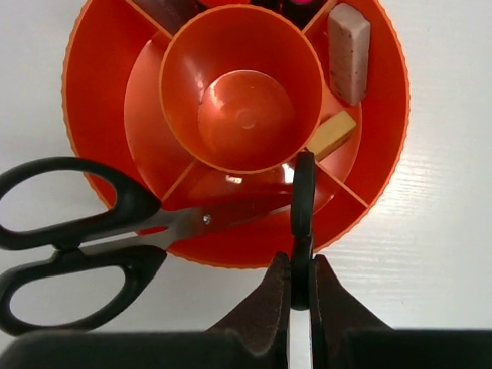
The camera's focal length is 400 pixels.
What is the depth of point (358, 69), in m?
0.201
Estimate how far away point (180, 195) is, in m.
0.178
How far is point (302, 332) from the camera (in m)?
0.275
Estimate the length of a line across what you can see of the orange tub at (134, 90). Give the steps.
Physical size ≈ 14.7 cm
Opposite edges: (65, 123), (408, 101)
Apparent size = √((408 − 65)² + (123 − 101)²) = 344 px
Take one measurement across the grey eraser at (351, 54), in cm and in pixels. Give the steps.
Physical size ≈ 2.0 cm
Opposite edges: (329, 54), (368, 54)
Apparent size = 368 − 329 = 39 px
